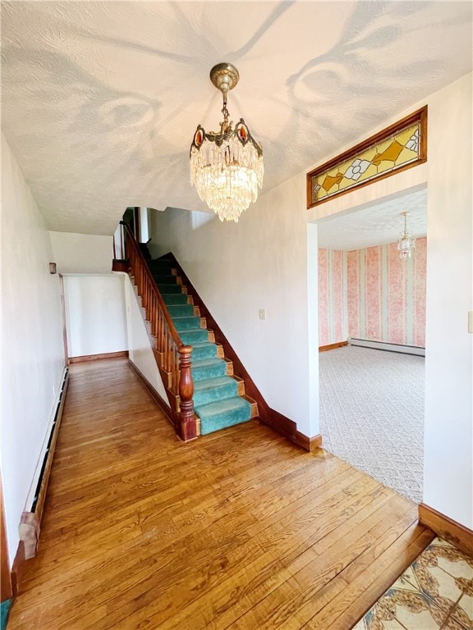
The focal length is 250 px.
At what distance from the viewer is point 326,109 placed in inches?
58.7

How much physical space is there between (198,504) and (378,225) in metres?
4.78

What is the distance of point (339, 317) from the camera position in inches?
265

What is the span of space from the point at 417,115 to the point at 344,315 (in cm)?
576

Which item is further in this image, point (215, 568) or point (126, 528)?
point (126, 528)

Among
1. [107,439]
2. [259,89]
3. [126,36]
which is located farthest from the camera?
[107,439]

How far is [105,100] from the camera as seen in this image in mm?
1353

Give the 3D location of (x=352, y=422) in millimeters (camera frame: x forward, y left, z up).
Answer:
(2881, -1332, -1228)

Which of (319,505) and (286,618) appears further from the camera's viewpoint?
(319,505)

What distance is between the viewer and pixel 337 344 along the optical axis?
6.68 meters

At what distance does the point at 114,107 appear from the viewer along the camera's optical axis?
140 centimetres

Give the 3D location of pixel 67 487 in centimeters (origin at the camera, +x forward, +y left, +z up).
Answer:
(200, 134, -138)

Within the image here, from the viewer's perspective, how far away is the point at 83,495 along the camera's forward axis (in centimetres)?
191

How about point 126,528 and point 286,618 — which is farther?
point 126,528

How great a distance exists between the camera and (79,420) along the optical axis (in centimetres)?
312

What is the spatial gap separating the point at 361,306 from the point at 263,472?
5678mm

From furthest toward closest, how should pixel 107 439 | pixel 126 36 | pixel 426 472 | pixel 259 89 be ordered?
pixel 107 439 > pixel 426 472 > pixel 259 89 > pixel 126 36

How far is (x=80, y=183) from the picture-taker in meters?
2.32

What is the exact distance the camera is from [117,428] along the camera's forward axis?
2.90 meters

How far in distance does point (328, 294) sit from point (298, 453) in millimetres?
4874

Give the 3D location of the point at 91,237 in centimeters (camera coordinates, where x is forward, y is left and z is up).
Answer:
(392, 226, 121)

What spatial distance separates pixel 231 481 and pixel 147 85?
2628mm

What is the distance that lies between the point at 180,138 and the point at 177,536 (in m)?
2.58
